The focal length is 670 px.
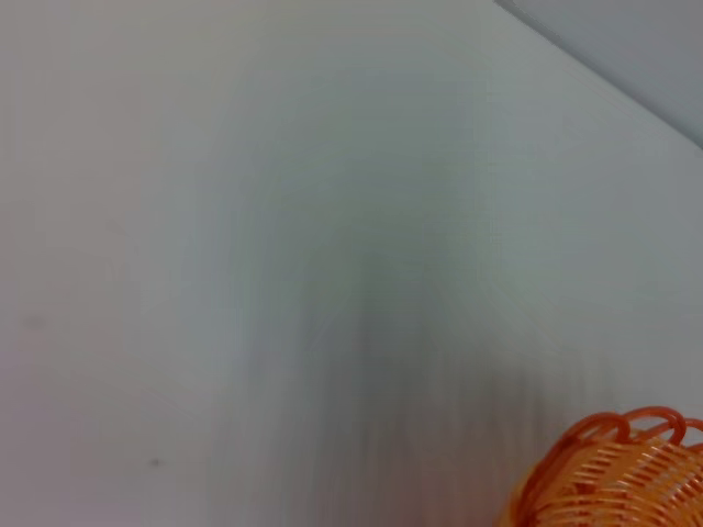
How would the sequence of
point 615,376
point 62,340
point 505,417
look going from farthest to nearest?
point 615,376, point 505,417, point 62,340

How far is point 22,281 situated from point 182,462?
0.074 meters

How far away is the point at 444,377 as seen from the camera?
0.969 ft

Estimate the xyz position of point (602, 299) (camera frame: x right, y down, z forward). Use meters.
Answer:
(0.150, 0.019, 0.391)

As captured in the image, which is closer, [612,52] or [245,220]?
[245,220]

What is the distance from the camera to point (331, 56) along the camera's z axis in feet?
1.004

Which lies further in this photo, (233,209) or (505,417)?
(505,417)

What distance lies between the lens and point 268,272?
254mm

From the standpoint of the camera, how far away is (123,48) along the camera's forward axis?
0.793 feet

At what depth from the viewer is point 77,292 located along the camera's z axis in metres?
0.208

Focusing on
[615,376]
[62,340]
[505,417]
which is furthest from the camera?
[615,376]

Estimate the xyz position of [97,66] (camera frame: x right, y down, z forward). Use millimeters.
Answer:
(-85, -69, 233)

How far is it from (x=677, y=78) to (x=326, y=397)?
0.363 meters

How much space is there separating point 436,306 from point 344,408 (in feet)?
0.238

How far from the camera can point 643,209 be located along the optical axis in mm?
449

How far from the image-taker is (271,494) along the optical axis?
0.230 meters

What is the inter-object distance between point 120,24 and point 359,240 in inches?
4.87

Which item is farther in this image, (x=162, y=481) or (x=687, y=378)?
(x=687, y=378)

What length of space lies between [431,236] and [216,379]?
13.1 cm

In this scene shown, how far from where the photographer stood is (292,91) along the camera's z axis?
0.939 ft

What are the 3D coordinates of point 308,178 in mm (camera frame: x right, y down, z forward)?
(-15, -37, 278)

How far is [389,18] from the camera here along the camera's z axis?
33.9 centimetres

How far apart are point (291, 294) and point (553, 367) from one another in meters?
0.159
